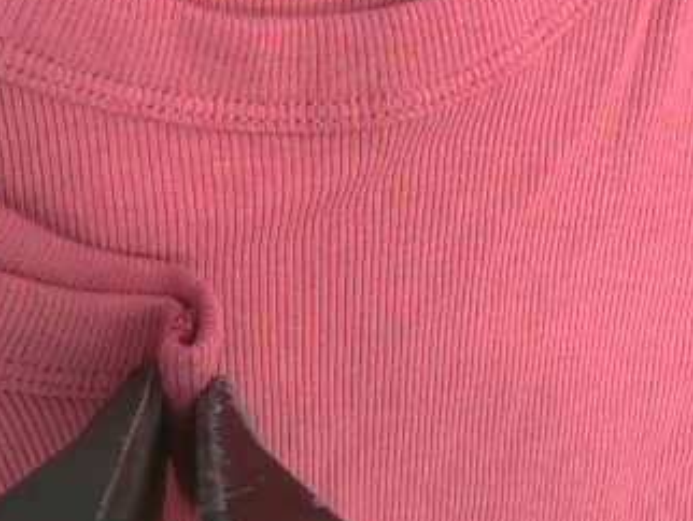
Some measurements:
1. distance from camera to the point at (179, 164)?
144 mm
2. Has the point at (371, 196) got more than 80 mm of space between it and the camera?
Yes
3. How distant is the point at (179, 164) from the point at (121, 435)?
55 mm
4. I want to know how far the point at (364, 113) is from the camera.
154 mm
